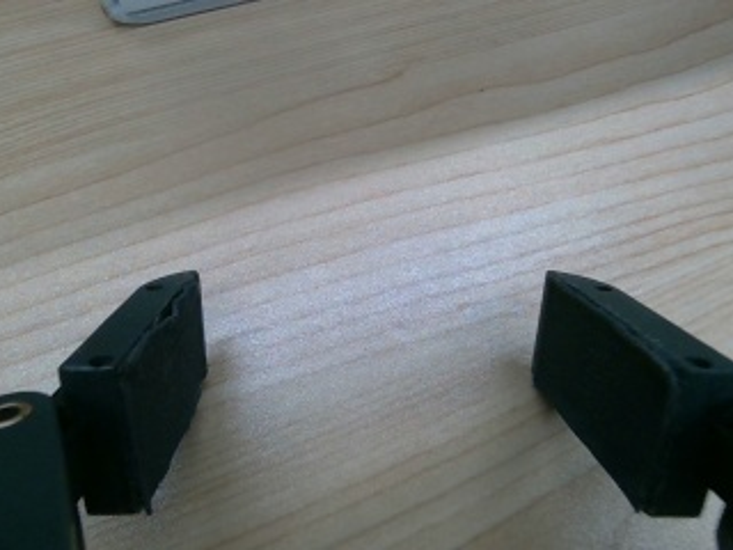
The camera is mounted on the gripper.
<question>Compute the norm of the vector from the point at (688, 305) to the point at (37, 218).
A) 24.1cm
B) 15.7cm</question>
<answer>B)</answer>
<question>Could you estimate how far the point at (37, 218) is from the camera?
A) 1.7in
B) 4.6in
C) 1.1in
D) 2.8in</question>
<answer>B)</answer>
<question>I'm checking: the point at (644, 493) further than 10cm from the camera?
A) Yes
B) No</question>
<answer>B)</answer>
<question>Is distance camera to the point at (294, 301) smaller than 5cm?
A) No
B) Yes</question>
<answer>A)</answer>
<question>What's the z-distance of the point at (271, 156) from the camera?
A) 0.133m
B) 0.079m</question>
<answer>A)</answer>
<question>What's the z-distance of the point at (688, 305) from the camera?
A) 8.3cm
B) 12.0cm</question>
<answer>B)</answer>
